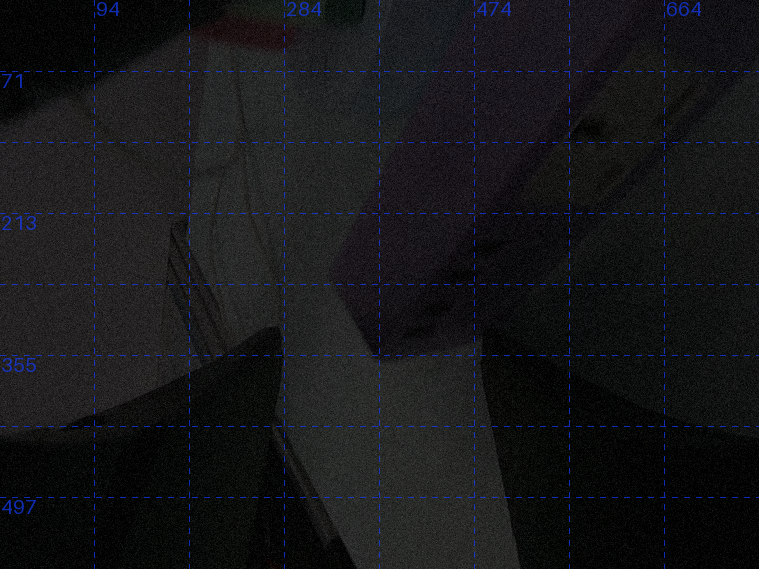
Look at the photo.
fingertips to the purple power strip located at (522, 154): 8 cm
